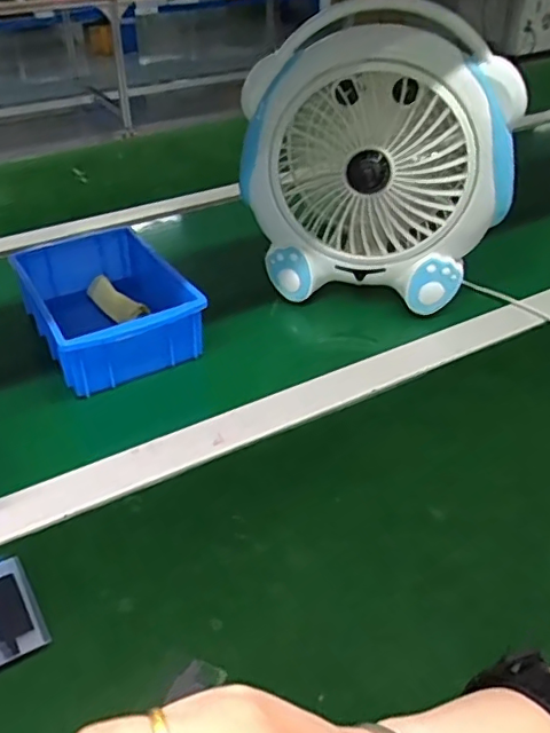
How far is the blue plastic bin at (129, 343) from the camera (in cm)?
63.9
